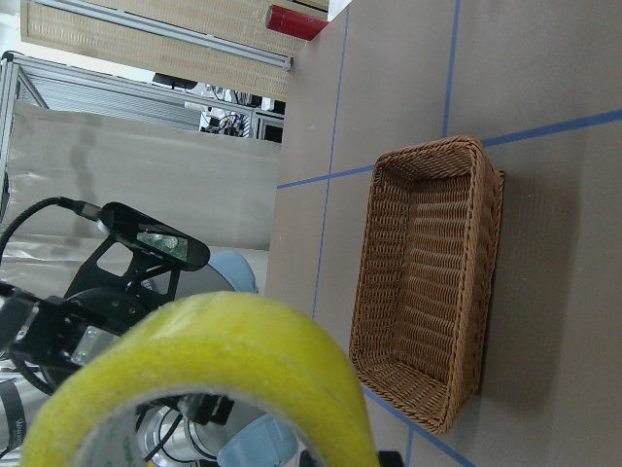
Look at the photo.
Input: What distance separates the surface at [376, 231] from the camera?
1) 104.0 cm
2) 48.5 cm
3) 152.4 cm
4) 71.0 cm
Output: 4) 71.0 cm
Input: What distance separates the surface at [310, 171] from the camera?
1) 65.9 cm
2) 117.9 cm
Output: 2) 117.9 cm
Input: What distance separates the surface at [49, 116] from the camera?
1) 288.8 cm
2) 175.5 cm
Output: 2) 175.5 cm
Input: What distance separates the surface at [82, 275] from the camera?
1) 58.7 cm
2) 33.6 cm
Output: 2) 33.6 cm
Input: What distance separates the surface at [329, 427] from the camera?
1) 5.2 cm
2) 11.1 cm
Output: 2) 11.1 cm
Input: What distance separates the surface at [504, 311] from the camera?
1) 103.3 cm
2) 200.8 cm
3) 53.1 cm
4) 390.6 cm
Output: 3) 53.1 cm
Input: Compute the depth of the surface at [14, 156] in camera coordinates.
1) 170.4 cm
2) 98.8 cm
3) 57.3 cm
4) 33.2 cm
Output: 1) 170.4 cm
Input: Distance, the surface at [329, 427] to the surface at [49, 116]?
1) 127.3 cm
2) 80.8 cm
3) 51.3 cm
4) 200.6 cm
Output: 4) 200.6 cm
